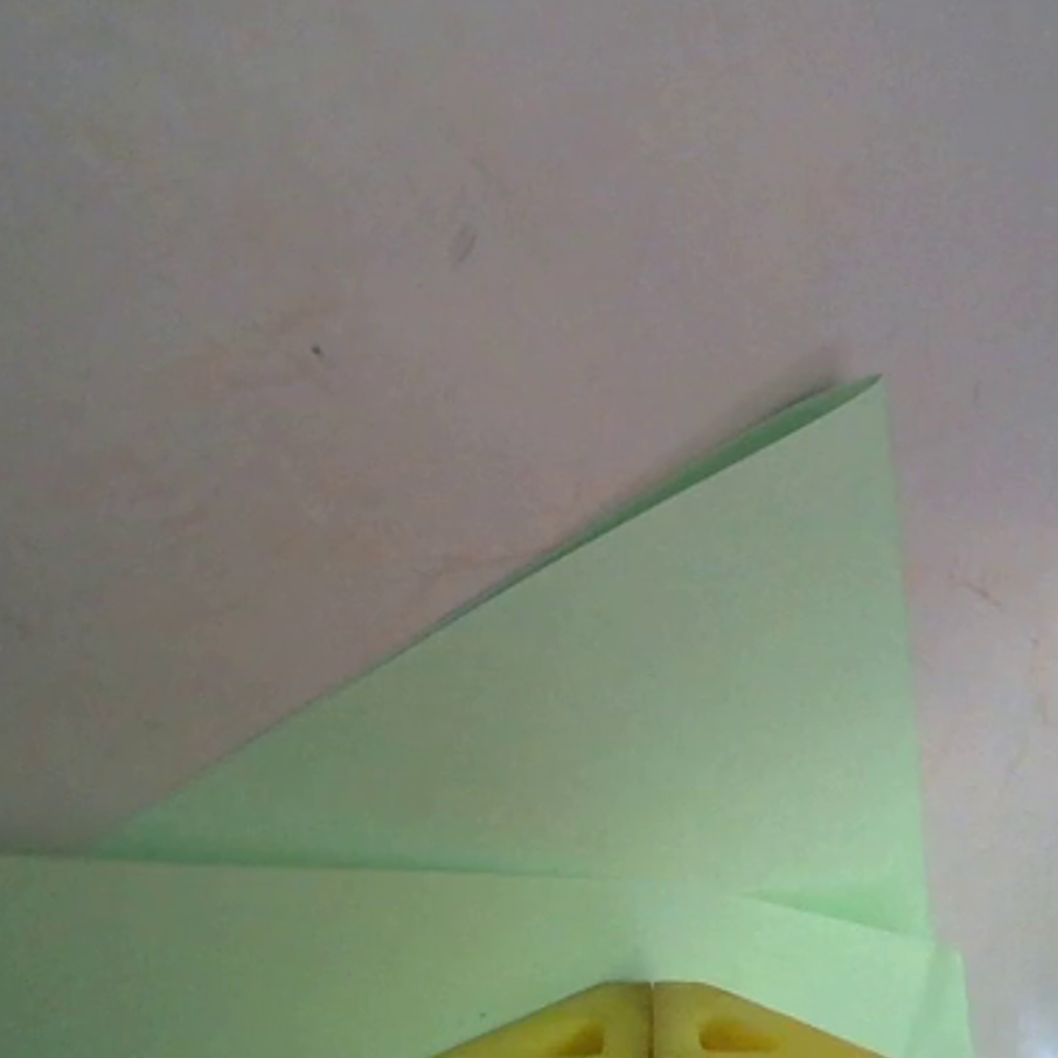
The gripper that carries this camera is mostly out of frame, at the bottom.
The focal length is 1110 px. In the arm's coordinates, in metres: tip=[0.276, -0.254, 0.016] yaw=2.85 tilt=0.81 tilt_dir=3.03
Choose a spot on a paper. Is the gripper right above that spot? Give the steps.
Paper: at (672, 708)
Going straight down, the gripper lands at: (627, 1025)
Gap right in the image ~ 0.005 m
Gap up in the image ~ 0.029 m
Image right, in the arm's axes = (cos(yaw), sin(yaw)) = (cos(2.85), sin(2.85)) = (-0.958, 0.287)
Image up, in the arm's axes = (-sin(yaw), cos(yaw)) = (-0.287, -0.958)
Move = gap right * image right + gap up * image up = 0.005 * (-0.958, 0.287) + 0.029 * (-0.287, -0.958) = (-0.013, -0.026) m
New position = tip + move = (0.276, -0.254) + (-0.013, -0.026) = (0.263, -0.280) m
Distance to move = sqrt((-0.013)**2 + (-0.026)**2) = 0.029 m
Lined up (within 0.02 m)? 0.029 >= 0.02, so no
